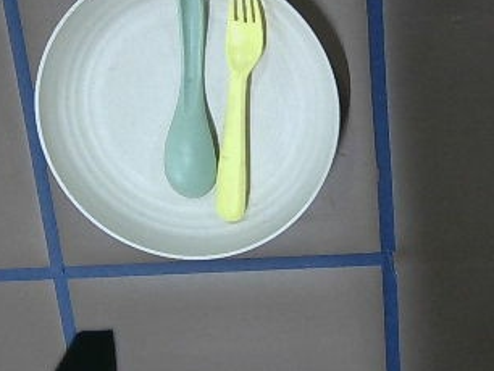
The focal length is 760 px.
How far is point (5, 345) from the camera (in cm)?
58.2
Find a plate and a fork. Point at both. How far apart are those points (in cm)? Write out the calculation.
Plate: at (110, 65), depth ≈ 50.7 cm
Fork: at (242, 45), depth ≈ 47.9 cm
Offset in the image plane ≈ 9.1 cm
Depth offset = 50.7 − 47.9 = 2.8 cm
Distance = √(offset in the image plane² + depth offset²) = √(9.1² + 2.8²) = 9.5 cm
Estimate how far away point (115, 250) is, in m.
0.552
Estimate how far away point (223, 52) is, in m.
0.498
